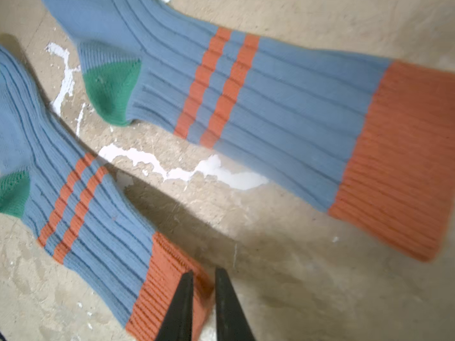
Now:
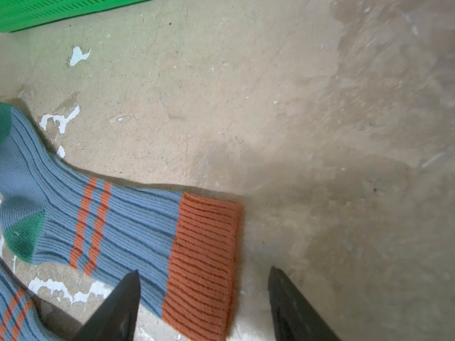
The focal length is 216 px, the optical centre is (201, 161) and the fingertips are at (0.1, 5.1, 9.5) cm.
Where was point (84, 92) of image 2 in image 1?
out of view
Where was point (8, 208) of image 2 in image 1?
[91, 46]
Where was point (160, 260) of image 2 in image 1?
[337, 142]
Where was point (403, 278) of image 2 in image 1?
out of view
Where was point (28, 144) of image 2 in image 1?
out of view
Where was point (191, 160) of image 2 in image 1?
[401, 23]
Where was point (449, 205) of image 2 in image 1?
out of view
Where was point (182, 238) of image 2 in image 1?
[380, 118]
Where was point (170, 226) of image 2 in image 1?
[361, 101]
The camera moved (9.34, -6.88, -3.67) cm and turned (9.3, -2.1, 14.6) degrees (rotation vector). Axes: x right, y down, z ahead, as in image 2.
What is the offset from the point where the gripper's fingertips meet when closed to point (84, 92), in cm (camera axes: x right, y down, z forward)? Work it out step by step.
Same point in image 1: out of view, so can't triangulate
Estimated depth ≈ 21.1 cm
Right of the camera ≈ -11.5 cm
Down from the camera ≈ -6.3 cm
Offset = (right, down, depth) - fingertips = (-11.5, -6.3, 21.1) - (0.1, 5.1, 9.5) = (-11.6, -11.4, 11.6) cm
If I closed now, would that point be between the fingertips? no
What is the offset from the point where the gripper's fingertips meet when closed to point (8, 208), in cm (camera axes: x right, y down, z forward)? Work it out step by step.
Same point in image 1: (91, 46)
Lens distortion: small, but non-square pixels can throw off triangulation
Estimated depth ≈ 19.7 cm
Right of the camera ≈ -17.7 cm
Down from the camera ≈ 4.0 cm
Offset = (right, down, depth) - fingertips = (-17.7, 4.0, 19.7) - (0.1, 5.1, 9.5) = (-17.8, -1.1, 10.2) cm
If I closed now, would that point be between the fingertips? no
